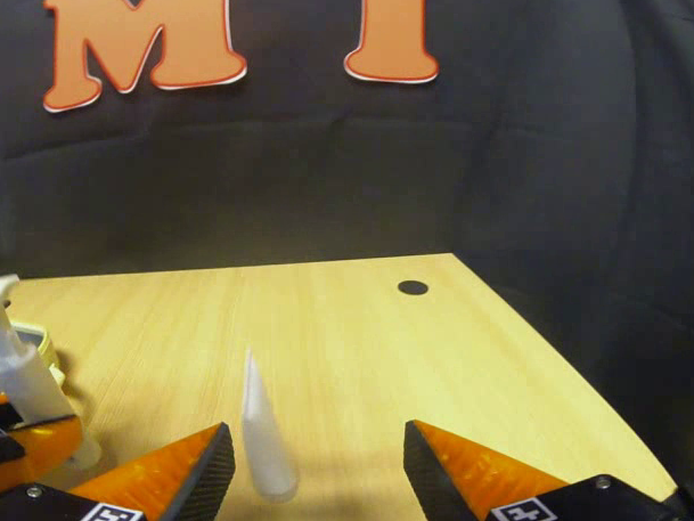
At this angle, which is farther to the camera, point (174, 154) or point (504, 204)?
point (504, 204)

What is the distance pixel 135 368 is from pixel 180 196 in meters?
0.355

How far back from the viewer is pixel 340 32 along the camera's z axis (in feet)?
1.611

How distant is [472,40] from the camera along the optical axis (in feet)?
1.753

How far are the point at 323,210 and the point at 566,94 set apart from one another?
22.67 inches

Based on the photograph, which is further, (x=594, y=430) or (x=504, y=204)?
(x=504, y=204)

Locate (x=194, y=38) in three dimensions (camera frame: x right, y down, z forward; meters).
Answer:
(-0.229, -0.405, 0.442)

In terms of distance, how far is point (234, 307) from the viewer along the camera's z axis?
0.579 m

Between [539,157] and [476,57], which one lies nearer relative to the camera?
[476,57]

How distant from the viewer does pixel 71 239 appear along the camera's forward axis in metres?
0.596

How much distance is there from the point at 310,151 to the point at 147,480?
60.1 cm

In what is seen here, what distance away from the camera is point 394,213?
2.348 ft

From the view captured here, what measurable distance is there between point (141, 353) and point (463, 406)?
0.434 metres

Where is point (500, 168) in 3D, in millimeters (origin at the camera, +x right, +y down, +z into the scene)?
(324, -217, 695)

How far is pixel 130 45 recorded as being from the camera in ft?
1.366

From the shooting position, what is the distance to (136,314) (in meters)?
0.546

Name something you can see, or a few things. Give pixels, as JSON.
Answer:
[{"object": "tube", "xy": [266, 430]}]

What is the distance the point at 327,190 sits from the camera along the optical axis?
25.93 inches
